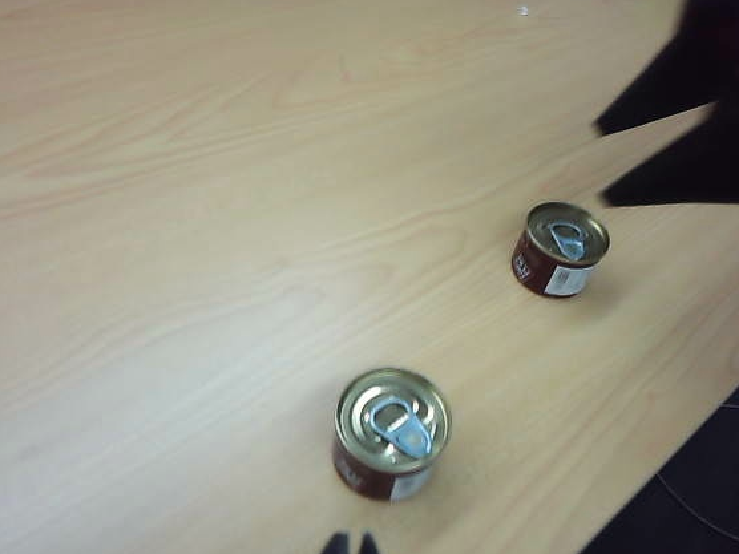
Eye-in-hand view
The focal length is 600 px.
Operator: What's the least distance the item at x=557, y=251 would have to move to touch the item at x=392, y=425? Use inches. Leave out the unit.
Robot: 5
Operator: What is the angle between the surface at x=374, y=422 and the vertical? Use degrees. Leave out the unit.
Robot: 85
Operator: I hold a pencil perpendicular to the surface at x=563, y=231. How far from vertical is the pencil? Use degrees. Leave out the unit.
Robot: 4
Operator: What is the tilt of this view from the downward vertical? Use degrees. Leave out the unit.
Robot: 43
